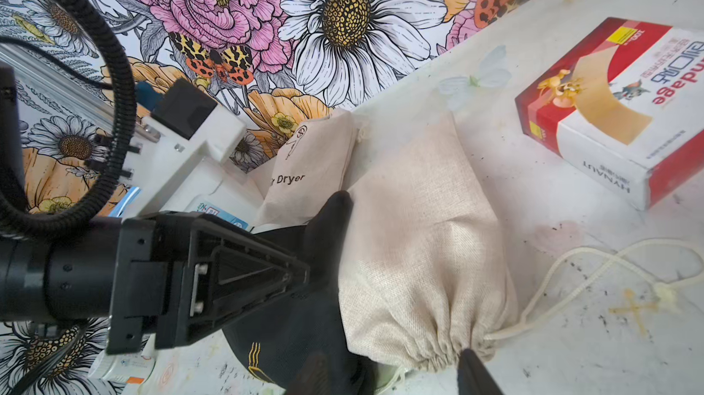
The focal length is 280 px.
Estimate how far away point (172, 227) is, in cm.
16.5
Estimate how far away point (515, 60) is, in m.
0.372
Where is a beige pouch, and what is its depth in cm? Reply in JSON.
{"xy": [427, 294], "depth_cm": 18.3}
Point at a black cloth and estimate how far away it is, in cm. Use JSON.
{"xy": [295, 326], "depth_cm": 24.8}
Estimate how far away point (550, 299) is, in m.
0.213
